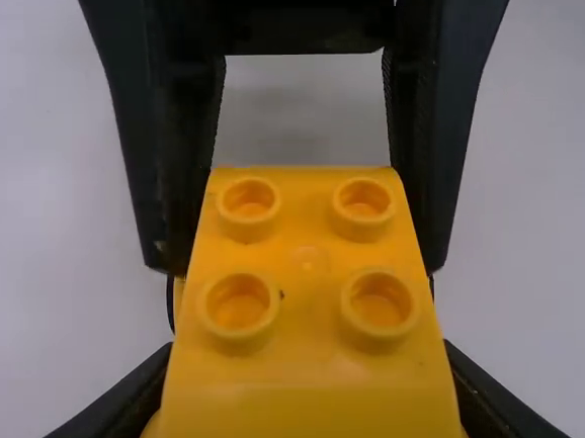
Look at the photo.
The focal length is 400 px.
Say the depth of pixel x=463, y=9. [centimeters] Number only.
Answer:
6.5
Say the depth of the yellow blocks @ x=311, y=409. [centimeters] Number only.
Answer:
4.4
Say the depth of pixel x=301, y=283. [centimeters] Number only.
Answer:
5.5
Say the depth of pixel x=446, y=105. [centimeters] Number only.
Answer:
6.4
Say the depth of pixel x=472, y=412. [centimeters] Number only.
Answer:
6.2
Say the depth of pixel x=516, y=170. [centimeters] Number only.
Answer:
14.6
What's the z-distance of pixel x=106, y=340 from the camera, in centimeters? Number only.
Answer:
10.6
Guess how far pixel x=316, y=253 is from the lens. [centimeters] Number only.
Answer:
5.8
